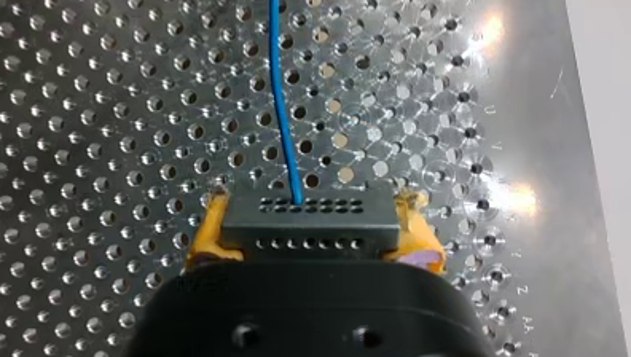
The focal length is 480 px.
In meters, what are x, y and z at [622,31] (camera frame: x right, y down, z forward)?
(0.167, -0.080, 0.263)

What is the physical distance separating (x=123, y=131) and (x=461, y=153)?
192mm

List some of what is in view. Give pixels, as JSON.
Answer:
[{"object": "black connector", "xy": [308, 220]}]

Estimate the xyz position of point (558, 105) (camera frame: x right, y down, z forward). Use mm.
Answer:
(132, -39, 262)

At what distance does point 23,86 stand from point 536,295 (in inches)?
12.40

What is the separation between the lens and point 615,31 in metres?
0.263

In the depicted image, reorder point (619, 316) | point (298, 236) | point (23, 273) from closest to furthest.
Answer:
point (298, 236) < point (619, 316) < point (23, 273)

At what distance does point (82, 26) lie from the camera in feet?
0.905

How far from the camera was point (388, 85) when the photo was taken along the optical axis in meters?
0.267

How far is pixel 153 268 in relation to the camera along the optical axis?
0.275 meters

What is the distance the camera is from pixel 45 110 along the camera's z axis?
10.94 inches

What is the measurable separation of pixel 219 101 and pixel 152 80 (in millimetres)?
41

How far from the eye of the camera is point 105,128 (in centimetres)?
27.8

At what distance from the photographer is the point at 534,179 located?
0.263 metres

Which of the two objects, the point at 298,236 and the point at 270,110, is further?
the point at 270,110

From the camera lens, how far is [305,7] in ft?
0.882
